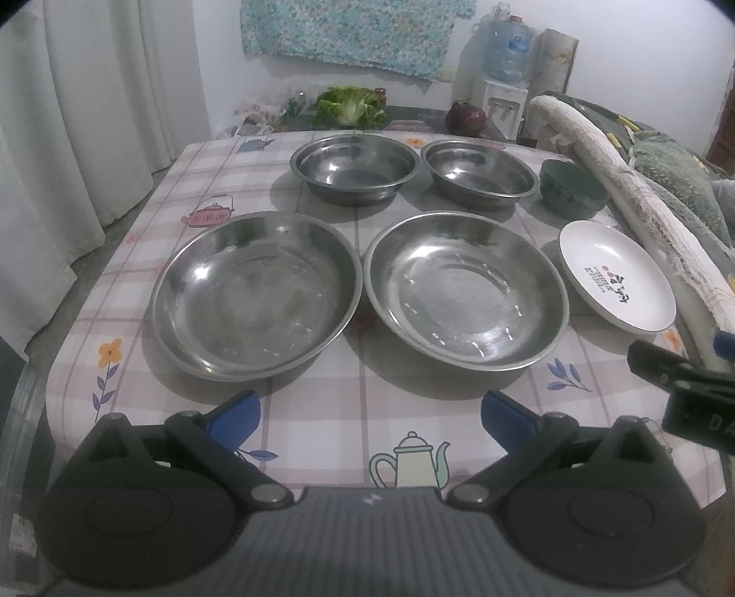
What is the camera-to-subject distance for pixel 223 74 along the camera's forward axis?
1.45 metres

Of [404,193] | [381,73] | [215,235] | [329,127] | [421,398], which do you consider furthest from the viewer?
[381,73]

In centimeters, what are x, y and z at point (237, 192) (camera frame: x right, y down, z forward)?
(-18.9, -16.8, 43.8)

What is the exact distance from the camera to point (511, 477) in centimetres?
6.2

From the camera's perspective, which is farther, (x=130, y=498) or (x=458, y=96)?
(x=458, y=96)

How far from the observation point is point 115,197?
1132mm

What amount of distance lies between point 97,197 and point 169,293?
1302mm

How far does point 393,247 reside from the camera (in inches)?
13.37

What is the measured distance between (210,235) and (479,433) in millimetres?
315

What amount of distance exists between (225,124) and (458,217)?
6.085ft

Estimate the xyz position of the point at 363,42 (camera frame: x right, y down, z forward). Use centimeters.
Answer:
(-4.5, -159.7, 157.3)

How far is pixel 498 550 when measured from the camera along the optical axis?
4.1 cm

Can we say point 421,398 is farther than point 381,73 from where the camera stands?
No

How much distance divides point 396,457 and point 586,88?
244.4 centimetres

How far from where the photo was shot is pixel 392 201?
428mm

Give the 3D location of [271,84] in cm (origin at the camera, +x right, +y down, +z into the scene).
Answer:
(-63.8, -145.0, 177.1)

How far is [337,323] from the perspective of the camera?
11.14 inches

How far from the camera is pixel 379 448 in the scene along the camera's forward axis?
235 millimetres

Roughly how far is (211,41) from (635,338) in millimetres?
2010

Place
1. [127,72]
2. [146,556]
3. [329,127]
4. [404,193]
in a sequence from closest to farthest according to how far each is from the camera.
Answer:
[146,556] → [404,193] → [329,127] → [127,72]

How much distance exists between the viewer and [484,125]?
2.248 feet

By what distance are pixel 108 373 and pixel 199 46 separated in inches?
66.90

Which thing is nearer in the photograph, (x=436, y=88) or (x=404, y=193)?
(x=404, y=193)
